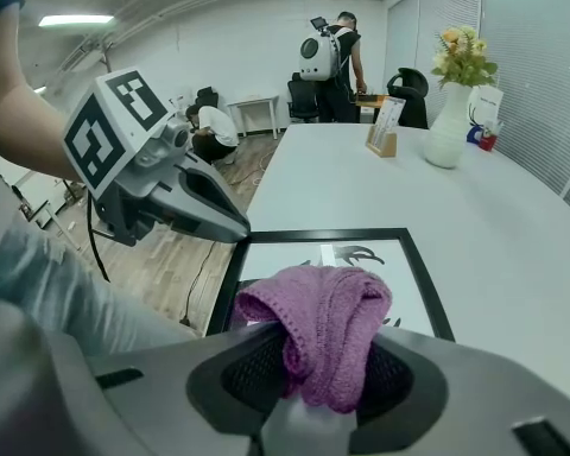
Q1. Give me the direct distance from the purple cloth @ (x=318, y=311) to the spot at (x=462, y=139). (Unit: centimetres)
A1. About 49.1 cm.

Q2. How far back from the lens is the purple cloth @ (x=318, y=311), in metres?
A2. About 0.080 m.

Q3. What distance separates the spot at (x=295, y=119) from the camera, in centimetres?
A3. About 327.0 cm.

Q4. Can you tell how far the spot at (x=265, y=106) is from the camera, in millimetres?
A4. About 3191 mm.

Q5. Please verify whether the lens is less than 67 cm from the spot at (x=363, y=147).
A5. Yes.

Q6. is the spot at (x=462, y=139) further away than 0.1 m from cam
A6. Yes.

